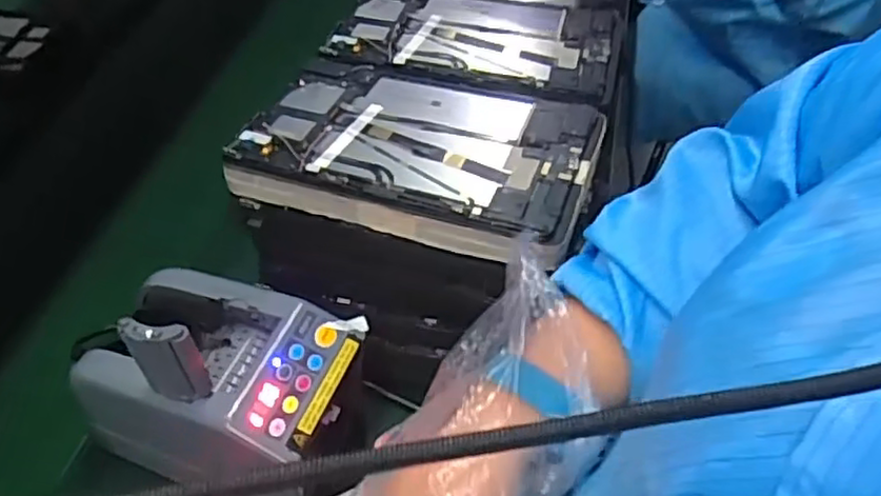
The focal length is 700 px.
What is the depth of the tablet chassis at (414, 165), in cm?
51.4
